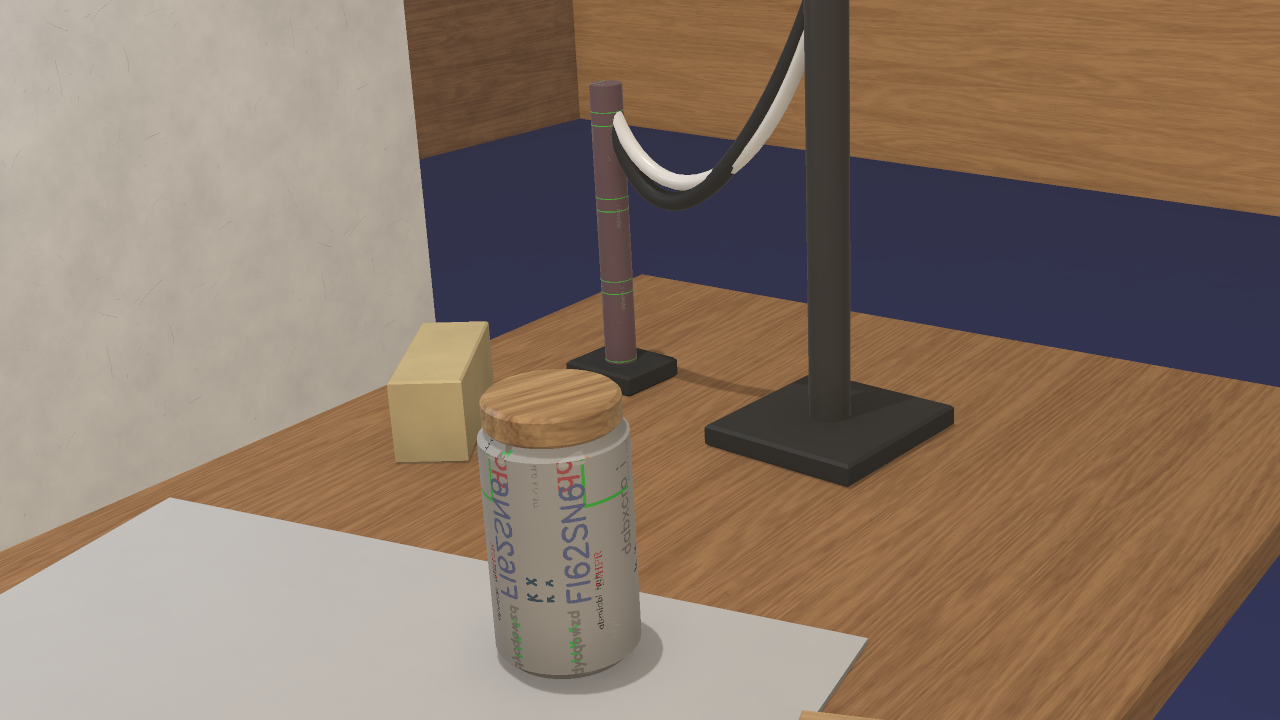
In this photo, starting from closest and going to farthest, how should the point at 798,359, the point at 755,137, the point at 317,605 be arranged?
the point at 317,605
the point at 755,137
the point at 798,359

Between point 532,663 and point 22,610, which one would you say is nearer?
point 532,663

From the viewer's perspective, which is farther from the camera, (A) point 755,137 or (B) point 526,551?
(A) point 755,137

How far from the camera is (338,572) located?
0.847m

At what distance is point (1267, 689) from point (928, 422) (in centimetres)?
112.3

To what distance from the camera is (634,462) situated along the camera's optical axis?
38.29 inches

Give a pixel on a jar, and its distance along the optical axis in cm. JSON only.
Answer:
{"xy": [559, 522], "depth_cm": 69.9}

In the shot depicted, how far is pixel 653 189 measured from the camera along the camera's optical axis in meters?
1.033

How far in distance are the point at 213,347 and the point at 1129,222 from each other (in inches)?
115.81

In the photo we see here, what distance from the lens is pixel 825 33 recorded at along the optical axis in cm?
89.5

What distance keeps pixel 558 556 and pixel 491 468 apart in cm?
5.0

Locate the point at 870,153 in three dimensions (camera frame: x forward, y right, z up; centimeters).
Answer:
(456.5, 67.9, 60.8)

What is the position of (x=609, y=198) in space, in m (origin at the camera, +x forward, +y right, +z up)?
(1.055, -0.021, 0.110)

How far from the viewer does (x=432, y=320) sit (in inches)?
60.91

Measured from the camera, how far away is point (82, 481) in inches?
49.45

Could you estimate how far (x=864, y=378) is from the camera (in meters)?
1.089

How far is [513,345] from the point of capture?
1.191 meters

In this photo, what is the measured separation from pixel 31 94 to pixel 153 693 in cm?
59.7
